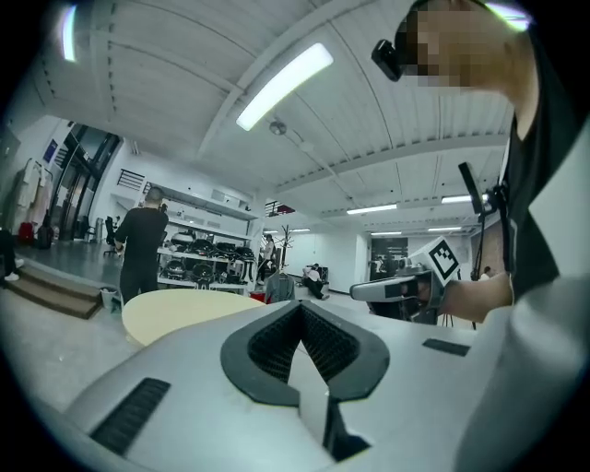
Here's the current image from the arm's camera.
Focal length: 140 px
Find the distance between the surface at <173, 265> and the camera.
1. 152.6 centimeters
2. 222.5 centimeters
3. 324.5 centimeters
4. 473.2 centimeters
1

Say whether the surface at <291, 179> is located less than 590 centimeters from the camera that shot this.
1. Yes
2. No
1

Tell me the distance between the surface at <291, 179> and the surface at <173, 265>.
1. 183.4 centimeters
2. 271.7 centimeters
2

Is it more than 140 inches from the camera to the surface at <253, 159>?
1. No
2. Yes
1

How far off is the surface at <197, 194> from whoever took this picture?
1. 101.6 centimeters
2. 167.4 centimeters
2

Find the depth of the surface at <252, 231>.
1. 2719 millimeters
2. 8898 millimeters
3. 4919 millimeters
1

